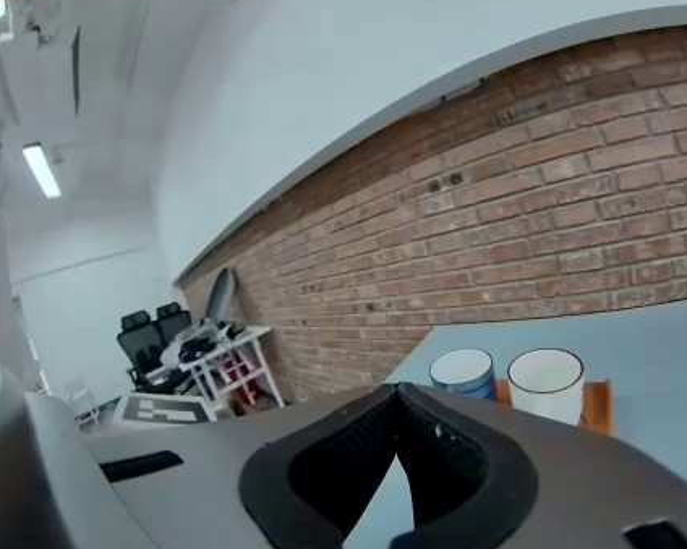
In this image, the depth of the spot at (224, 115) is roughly forty-seven inches.
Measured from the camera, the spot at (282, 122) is thirty-three inches away.
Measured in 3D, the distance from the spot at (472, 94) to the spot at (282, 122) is twenty-six inches.
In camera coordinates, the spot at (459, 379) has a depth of nine inches.
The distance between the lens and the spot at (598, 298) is sixteen inches.
